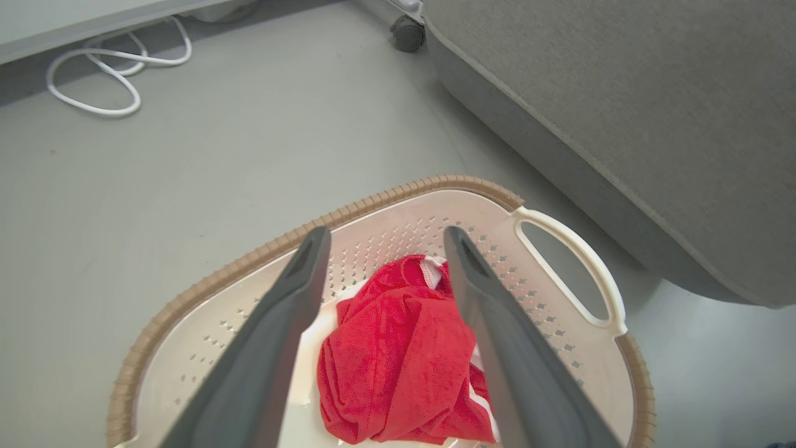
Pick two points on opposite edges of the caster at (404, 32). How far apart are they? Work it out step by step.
True span ≈ 6.2 cm
Opposite edges: (395, 22), (419, 47)
Span in pixels = √((419 − 395)² + (47 − 22)²) = 35 px
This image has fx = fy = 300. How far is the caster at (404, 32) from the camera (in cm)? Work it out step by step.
Distance from the camera = focal length × true span / span in pixels = 300 × 6.2 / 35 = 53.1 cm
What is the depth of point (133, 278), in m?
0.310
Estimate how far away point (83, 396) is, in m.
0.253
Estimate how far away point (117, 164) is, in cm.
36.5
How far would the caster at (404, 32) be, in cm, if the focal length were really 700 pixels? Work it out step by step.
Distance from the camera = focal length × true span / span in pixels = 700 × 6.2 / 35 = 124.0 cm
